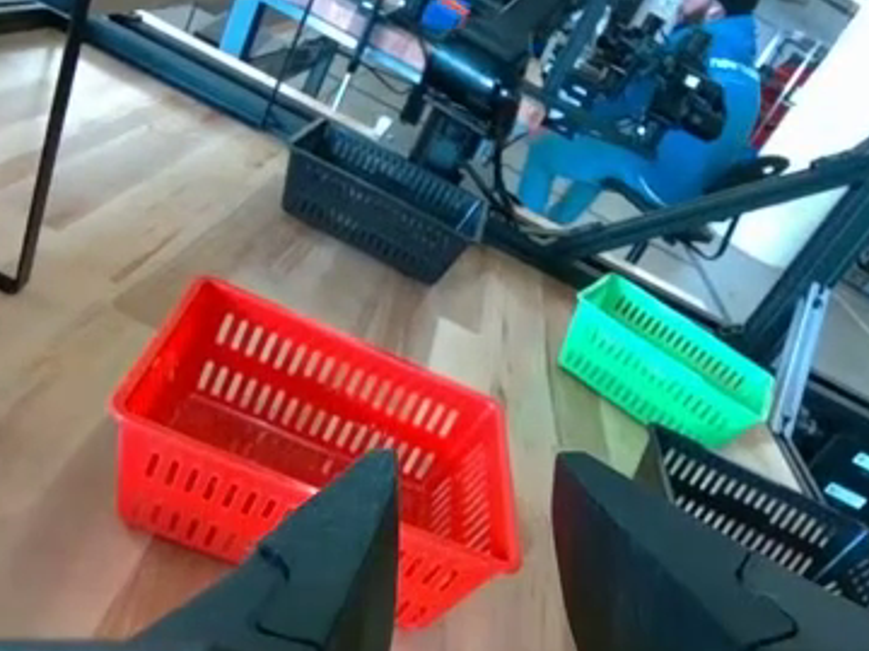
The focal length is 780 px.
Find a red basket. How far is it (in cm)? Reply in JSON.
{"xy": [259, 396], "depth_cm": 37.4}
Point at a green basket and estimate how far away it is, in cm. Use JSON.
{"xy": [645, 358], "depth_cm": 55.7}
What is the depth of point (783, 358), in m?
0.749
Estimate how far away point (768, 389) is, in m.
0.590
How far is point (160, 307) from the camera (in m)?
0.423
